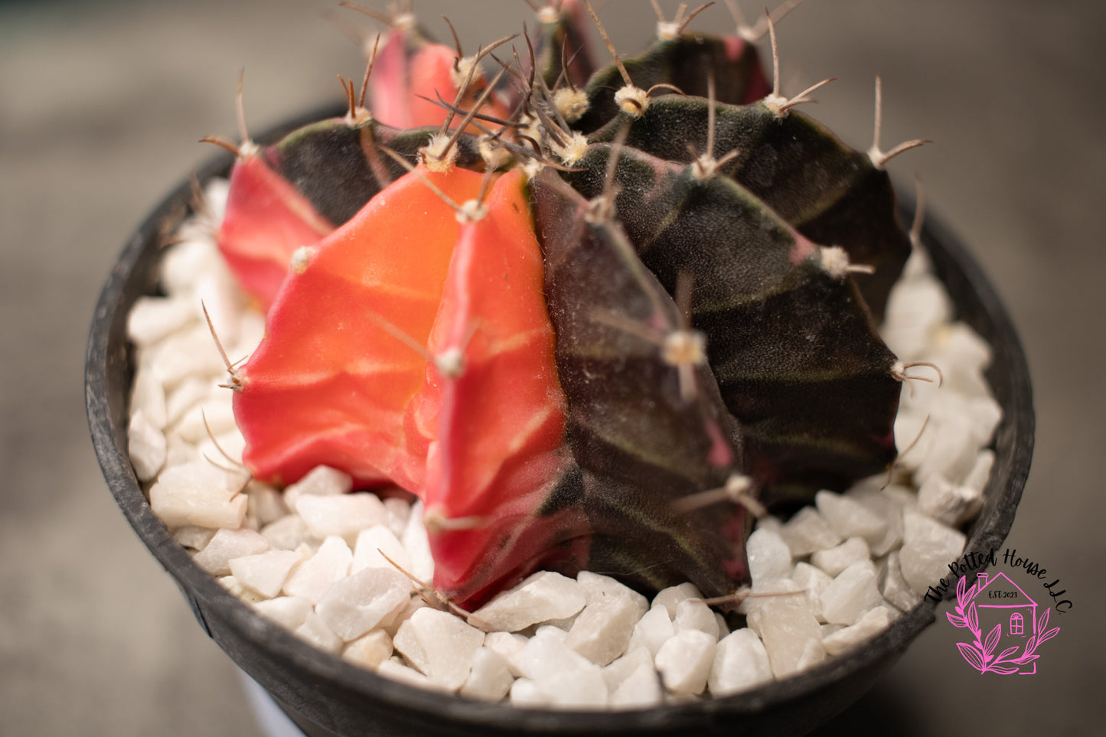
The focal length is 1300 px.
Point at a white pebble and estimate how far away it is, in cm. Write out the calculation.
Position in the image: (531, 603)
Endpoints: (469, 621), (581, 588)
Apparent span = sqrt((581 - 469)^2 + (621 - 588)^2) = 117 px
Real span ≈ 1.0 cm
Distance from the camera = focal length * real span / apparent span = 1300 * 1.0 / 117 = 11.1 cm
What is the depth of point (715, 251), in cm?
10.7
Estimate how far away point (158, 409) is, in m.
0.128
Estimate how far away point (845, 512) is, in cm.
12.1
